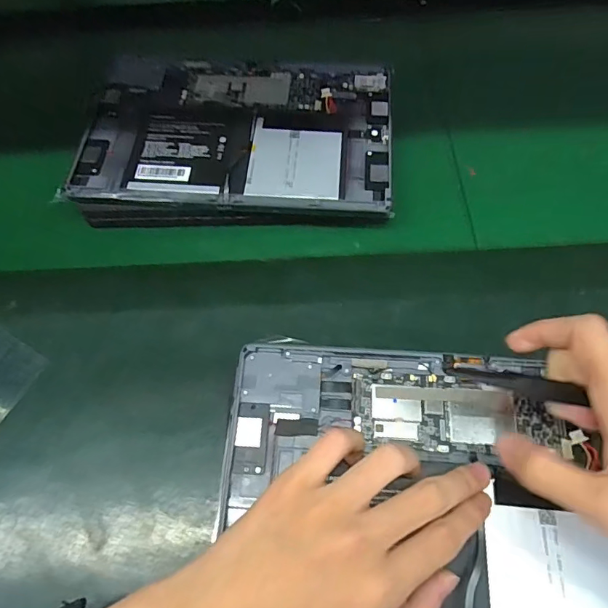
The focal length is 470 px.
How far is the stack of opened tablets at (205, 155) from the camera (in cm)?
40.1
